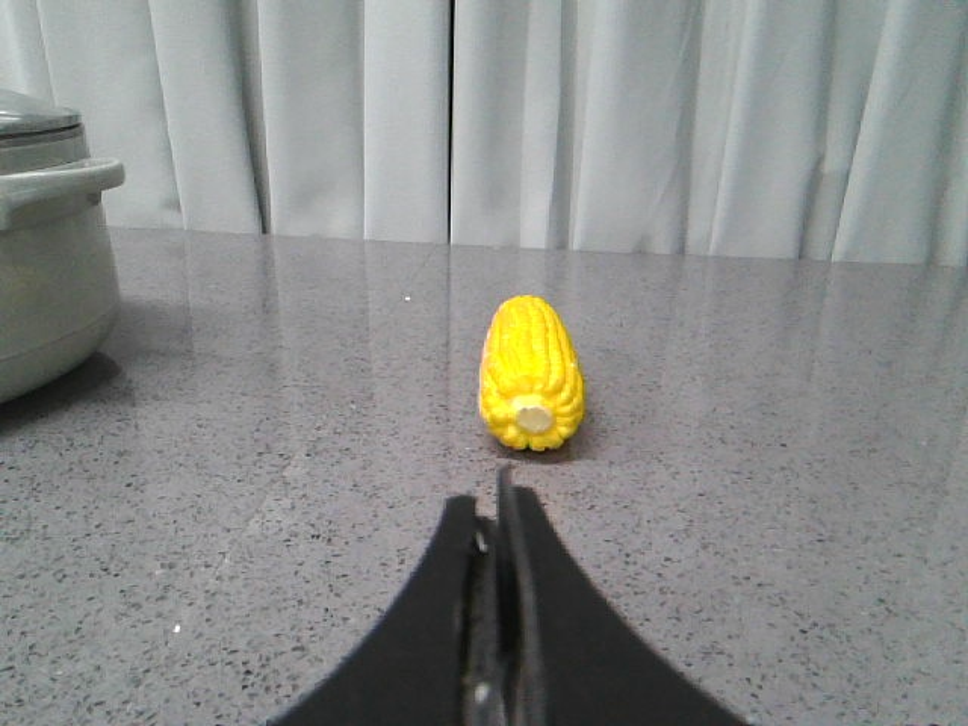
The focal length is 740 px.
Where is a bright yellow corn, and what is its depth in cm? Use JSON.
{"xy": [533, 386], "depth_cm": 34.2}
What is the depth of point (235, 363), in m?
0.457
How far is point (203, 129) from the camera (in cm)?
75.1
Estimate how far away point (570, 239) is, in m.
0.776
